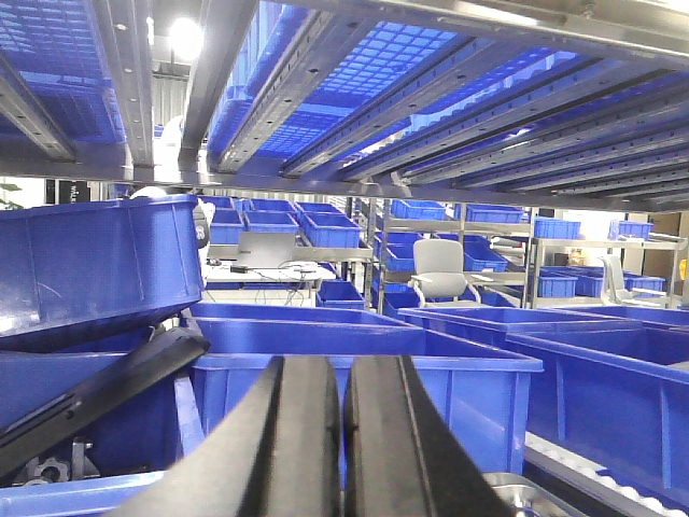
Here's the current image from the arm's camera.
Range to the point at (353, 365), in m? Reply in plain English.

The range from the camera to the point at (353, 365) is 0.112 m.

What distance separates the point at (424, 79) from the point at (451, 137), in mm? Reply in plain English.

The actual distance between the point at (424, 79) and the point at (451, 137) is close to 277 mm.

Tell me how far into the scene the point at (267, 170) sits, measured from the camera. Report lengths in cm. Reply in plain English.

Along the camera's viewing axis, the point at (267, 170) is 129.1 cm out.

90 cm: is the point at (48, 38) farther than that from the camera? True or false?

false

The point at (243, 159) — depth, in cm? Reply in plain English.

The point at (243, 159) appears at a camera distance of 105.8 cm.

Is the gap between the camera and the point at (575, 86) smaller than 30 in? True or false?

true

